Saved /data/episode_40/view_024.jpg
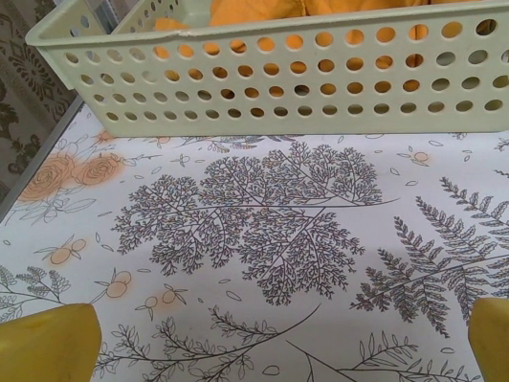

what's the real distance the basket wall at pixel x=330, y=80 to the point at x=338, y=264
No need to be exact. approx 99 millimeters
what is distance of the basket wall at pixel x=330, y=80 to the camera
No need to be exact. Depth: 201 millimeters.
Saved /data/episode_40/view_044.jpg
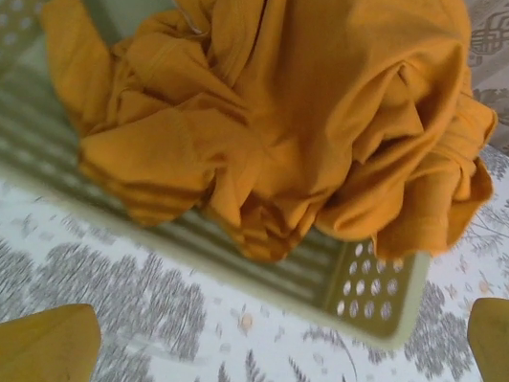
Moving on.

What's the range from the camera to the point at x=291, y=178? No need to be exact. It's roughly 262 millimeters from the lens.
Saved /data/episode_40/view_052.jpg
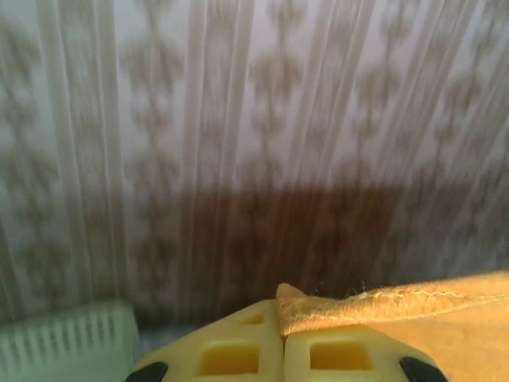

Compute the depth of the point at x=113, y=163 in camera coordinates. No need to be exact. About 465 millimeters.
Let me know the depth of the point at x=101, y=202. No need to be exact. It's 490 millimeters away.
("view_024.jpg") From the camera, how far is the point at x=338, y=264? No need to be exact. Approximately 180 millimeters.
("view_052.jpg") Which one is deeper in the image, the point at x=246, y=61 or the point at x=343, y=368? That's the point at x=246, y=61.
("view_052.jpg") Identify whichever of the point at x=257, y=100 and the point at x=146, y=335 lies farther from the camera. The point at x=146, y=335 sits farther back.
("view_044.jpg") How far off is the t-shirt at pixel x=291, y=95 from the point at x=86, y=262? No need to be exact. Straight line: 165 millimeters.
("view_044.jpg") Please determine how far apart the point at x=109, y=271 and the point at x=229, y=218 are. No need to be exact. About 87 millimeters, straight-line.
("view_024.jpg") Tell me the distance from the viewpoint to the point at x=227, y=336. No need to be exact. Looks like 170 millimeters.
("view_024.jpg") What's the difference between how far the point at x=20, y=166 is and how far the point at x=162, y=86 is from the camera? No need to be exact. About 134 millimeters.
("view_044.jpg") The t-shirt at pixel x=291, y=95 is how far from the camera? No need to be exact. The camera is 233 millimeters from the t-shirt at pixel x=291, y=95.
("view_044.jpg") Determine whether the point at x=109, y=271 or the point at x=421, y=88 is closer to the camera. Should be the point at x=421, y=88.
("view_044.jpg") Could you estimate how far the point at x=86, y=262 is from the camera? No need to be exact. Somewhere near 237 millimeters.
